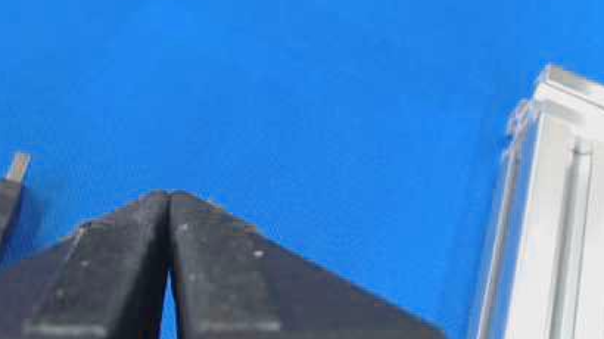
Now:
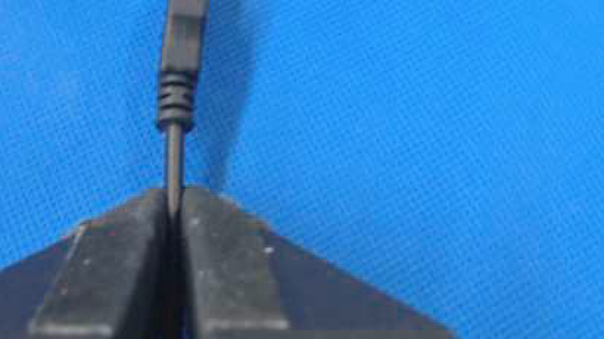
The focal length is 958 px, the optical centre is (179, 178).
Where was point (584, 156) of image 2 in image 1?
out of view
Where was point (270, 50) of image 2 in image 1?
hidden
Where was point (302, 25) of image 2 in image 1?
hidden
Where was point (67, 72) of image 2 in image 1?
out of view
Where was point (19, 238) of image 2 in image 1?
out of view
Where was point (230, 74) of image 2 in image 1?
hidden
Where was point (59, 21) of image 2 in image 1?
out of view
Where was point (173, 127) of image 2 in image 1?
out of view
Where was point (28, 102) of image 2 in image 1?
out of view
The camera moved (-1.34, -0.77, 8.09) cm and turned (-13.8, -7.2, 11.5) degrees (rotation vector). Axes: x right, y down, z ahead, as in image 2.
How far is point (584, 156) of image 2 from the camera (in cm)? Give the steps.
Same point in image 1: out of view, so can't triangulate
Depth ≈ 17.7 cm
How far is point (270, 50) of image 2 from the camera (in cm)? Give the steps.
Same point in image 1: hidden, so can't triangulate
Depth ≈ 18.7 cm
